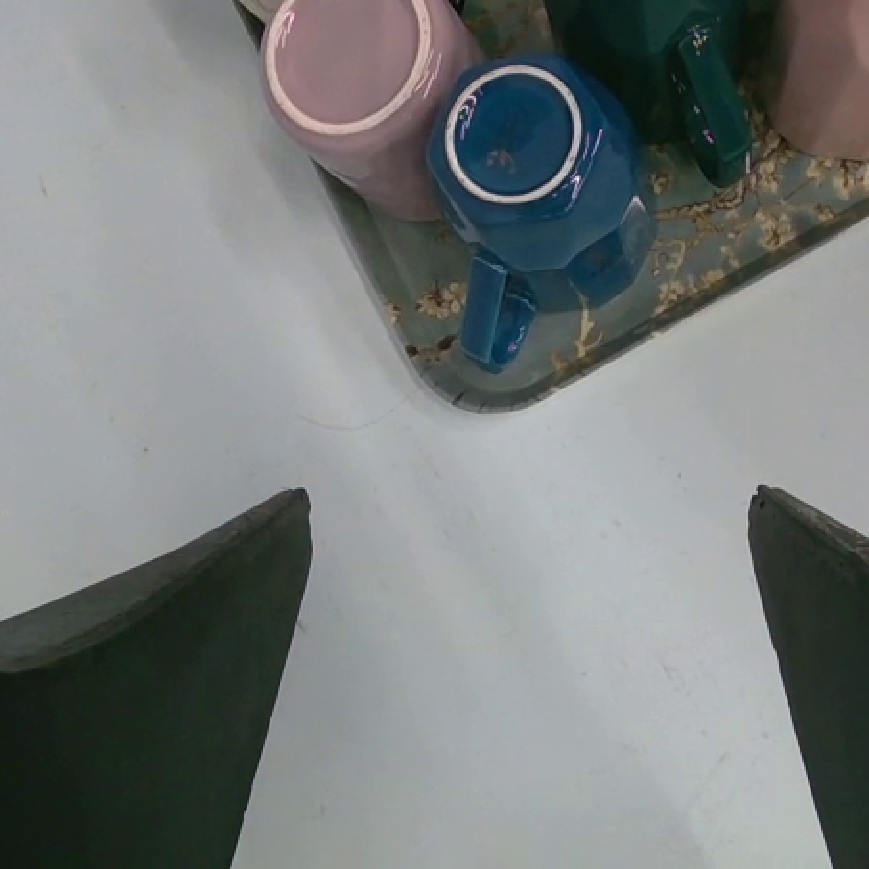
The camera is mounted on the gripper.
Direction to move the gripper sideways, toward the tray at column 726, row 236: right.
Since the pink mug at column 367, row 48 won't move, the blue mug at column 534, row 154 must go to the left in the image to meet it.
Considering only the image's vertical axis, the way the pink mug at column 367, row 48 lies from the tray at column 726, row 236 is up.
